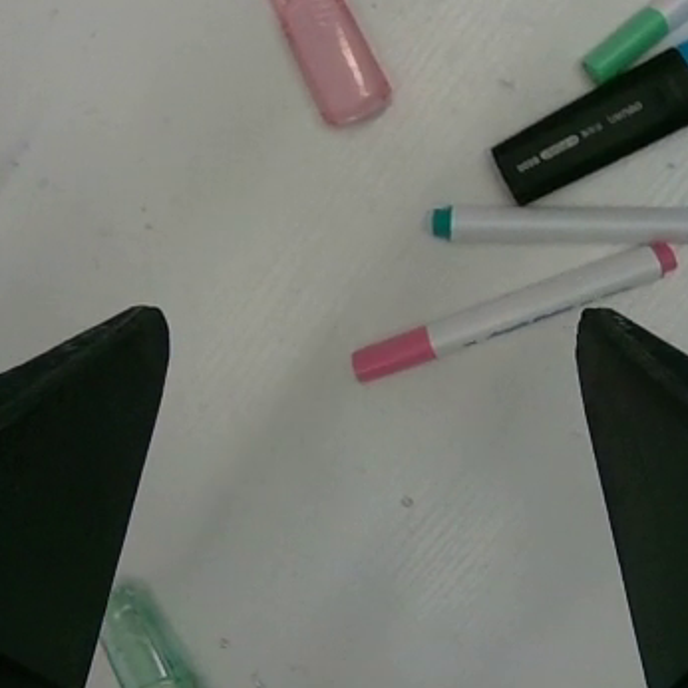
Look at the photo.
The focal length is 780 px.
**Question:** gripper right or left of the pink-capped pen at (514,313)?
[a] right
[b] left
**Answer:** [b] left

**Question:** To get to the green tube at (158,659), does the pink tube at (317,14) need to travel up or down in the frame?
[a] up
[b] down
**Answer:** [b] down

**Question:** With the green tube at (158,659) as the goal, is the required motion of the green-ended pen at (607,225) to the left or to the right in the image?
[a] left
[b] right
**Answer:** [a] left

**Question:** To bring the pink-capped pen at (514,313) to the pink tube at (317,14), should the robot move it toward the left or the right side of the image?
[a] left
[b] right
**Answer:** [a] left

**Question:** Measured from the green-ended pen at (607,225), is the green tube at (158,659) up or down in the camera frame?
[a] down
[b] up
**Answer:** [a] down

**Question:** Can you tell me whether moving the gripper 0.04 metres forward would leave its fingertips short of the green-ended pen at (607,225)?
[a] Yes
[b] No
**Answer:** [a] Yes

